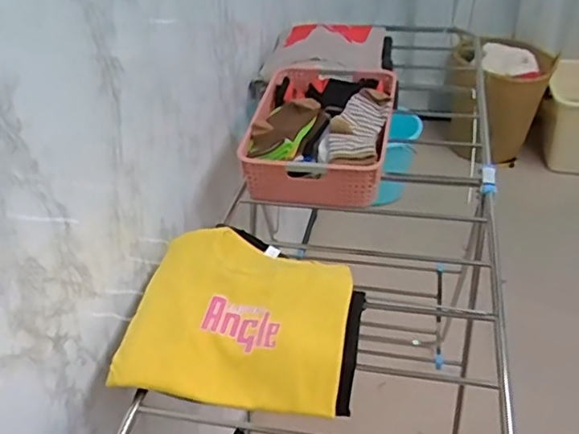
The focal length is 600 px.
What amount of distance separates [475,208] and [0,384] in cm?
86.4

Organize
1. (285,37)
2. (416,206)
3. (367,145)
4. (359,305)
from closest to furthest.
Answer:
(359,305), (367,145), (416,206), (285,37)

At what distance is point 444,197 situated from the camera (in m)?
1.16

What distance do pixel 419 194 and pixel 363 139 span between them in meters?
0.18

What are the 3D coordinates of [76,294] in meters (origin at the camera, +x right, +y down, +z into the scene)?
(-0.268, 0.098, 0.759)

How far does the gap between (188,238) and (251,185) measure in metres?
0.21

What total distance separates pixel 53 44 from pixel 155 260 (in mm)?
404

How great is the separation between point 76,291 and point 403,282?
0.90 metres

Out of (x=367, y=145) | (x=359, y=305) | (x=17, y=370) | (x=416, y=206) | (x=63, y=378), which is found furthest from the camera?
(x=416, y=206)

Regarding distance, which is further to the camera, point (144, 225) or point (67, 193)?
point (144, 225)

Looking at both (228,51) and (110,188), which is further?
(228,51)

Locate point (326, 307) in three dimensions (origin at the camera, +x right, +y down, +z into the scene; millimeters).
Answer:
(51, 123, 818)

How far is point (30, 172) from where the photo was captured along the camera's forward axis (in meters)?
0.65

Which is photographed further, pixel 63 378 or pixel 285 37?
pixel 285 37

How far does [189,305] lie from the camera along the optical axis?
832mm

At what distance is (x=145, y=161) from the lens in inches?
35.55

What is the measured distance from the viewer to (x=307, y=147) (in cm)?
113.5

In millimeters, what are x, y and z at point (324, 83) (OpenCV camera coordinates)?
(74, -284, 1280)

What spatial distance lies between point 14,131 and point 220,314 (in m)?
0.36

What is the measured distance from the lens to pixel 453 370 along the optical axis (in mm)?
1238

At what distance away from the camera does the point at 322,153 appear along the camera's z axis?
1064 millimetres

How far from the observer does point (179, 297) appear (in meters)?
0.84

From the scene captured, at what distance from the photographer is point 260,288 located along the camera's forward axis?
2.794 ft
